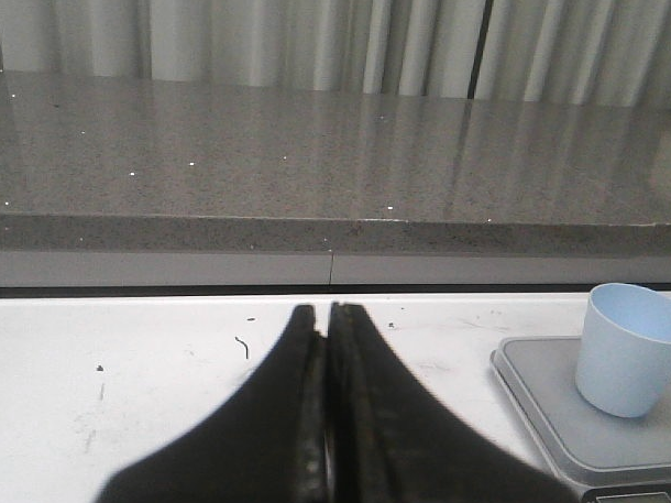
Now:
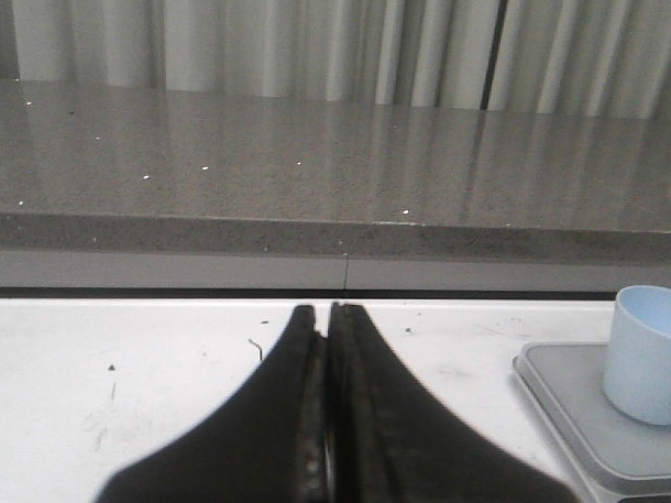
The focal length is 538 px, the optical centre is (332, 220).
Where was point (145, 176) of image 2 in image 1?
[132, 173]
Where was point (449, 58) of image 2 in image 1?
[436, 47]
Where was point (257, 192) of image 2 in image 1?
[243, 188]
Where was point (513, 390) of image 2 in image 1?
[490, 383]
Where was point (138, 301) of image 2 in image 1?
[125, 298]
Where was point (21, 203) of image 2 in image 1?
[7, 203]
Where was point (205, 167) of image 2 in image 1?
[191, 163]
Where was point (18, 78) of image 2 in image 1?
[1, 69]
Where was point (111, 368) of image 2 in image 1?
[99, 368]
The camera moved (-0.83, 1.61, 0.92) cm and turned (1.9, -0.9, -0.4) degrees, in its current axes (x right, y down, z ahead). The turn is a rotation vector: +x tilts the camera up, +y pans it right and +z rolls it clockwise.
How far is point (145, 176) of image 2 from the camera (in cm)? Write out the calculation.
Same point in image 1: (132, 173)
Lens distortion: small
Corrected for the turn = (132, 173) rotated by (-1.9, 0.9, 0.4) degrees = (142, 190)
Disparity in y = 190 - 176 = 14 px
Pixels from centre = 190 - 220 = -30 px
Depth = (focal length · move down - pixels from centre · move ahead) / disparity = (538 · 1.61 - (-30) · 0.92) / 14 = (866.18 - (-27.6)) / 14 = 893.78 / 14 = 63.8 cm
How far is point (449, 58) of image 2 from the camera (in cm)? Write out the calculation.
Same point in image 1: (436, 47)
Lens distortion: small
Corrected for the turn = (436, 47) rotated by (-1.9, 0.9, 0.4) degrees = (445, 67)
Disparity in y = 67 - 58 = 9 px, too small to triangulate
Estimated depth ≈ 118.9 cm
